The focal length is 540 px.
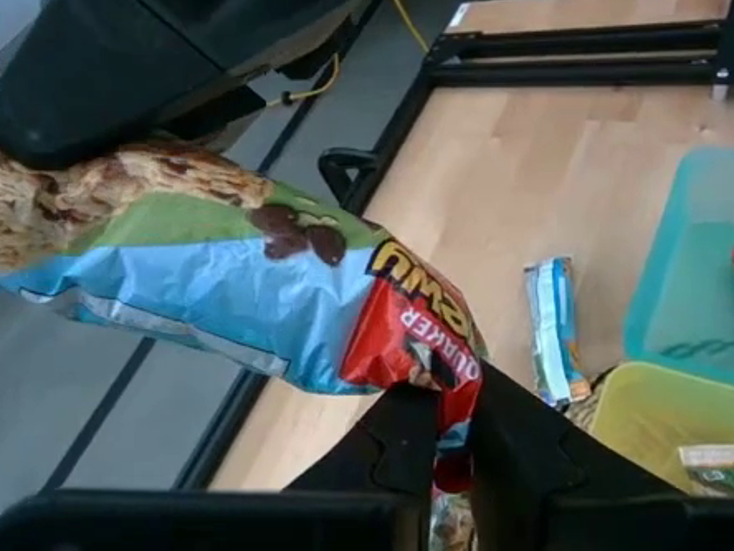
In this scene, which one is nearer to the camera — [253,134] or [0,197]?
[0,197]

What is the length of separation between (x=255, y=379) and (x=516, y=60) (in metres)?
0.480

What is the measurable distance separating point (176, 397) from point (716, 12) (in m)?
1.652

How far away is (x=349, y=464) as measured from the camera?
62mm

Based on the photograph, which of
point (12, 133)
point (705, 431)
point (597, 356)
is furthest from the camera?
point (597, 356)

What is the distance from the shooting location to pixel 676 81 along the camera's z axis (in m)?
0.531

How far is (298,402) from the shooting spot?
1.566 feet

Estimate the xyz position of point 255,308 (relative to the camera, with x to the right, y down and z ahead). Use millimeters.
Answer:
(-20, 6, 94)

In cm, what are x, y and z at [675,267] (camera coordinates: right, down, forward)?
(24.2, -0.6, 41.4)

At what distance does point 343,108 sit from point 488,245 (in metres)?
2.022

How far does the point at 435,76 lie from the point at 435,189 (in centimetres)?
19.0

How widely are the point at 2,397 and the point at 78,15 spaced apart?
2.405 metres

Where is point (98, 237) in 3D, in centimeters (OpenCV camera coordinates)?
(-5.0, -0.7, 10.0)

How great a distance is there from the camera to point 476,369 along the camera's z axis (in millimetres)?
90

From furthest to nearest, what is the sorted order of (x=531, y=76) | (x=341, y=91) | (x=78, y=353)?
(x=341, y=91) → (x=78, y=353) → (x=531, y=76)

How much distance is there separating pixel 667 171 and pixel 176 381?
161.7cm

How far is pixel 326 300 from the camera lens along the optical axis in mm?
92

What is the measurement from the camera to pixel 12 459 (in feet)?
5.930

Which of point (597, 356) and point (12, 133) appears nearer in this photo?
point (12, 133)

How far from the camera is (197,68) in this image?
0.099 metres

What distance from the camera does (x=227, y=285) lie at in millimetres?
95

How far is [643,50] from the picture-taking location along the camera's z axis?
576mm

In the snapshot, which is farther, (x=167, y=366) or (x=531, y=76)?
(x=167, y=366)
